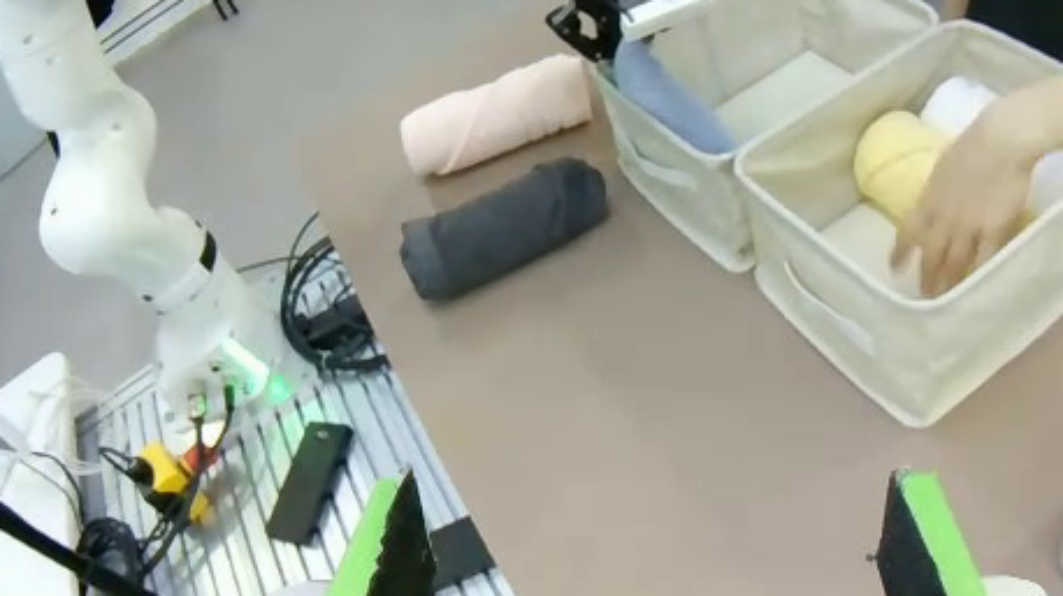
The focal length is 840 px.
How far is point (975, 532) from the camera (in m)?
0.554
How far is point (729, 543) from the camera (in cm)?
59.7
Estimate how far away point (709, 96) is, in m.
0.906
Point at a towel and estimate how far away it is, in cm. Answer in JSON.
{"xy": [474, 244], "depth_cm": 78.3}
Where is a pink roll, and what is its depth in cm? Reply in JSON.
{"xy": [467, 128], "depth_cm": 90.9}
